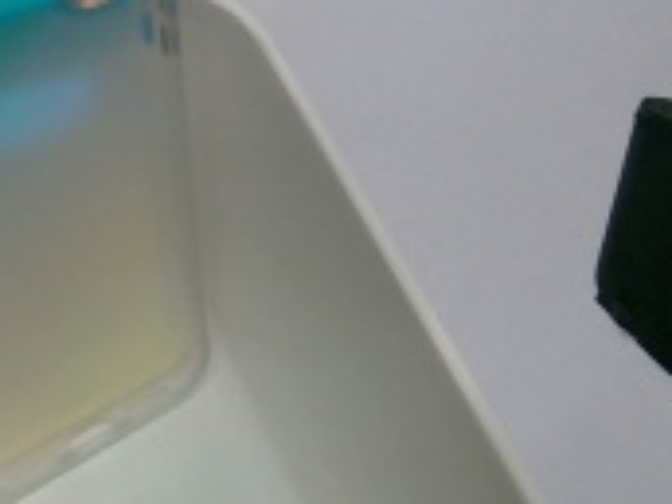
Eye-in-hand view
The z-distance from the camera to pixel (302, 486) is 22.4 cm.
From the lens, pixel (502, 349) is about 27.3 cm away.
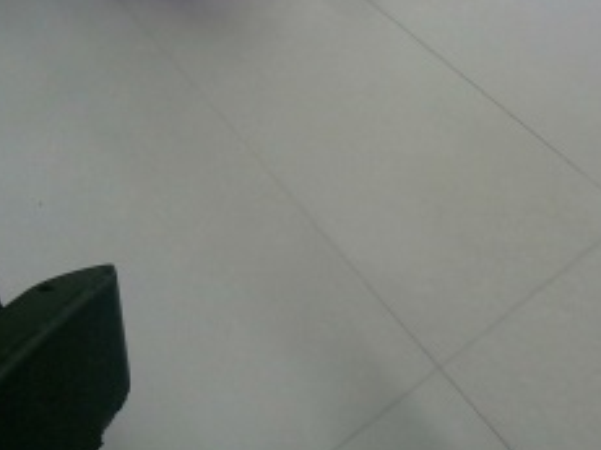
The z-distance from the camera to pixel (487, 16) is 26.0 cm.
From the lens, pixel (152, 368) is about 19.5 cm away.
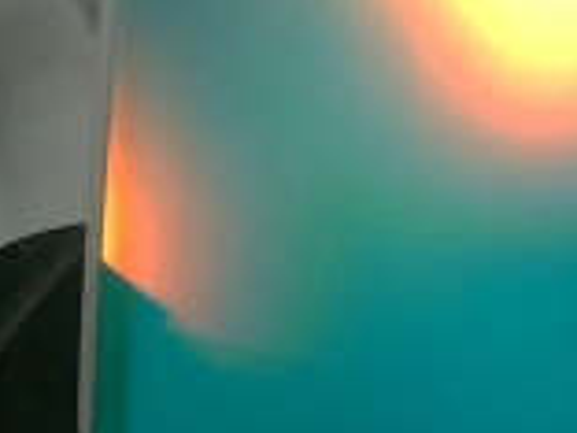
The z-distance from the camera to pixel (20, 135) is 35.1 cm.
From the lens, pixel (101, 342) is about 8.2 cm away.
